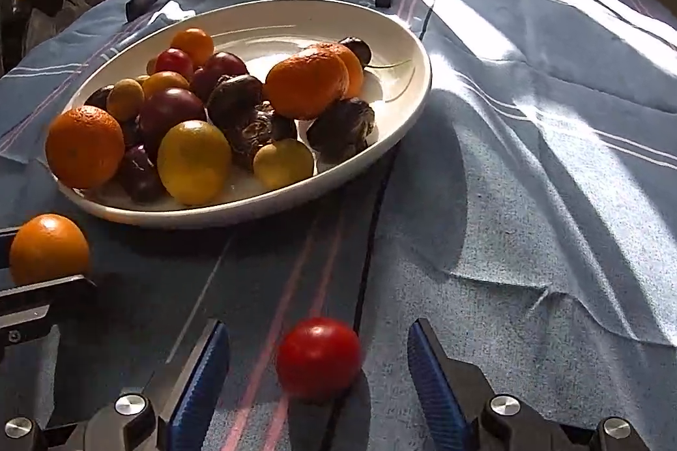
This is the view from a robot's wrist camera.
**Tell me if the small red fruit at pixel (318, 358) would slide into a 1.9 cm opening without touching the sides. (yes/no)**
No.

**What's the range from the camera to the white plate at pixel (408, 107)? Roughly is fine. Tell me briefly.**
Close to 20 cm.

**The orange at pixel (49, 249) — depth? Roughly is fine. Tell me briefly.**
Roughly 13 cm.

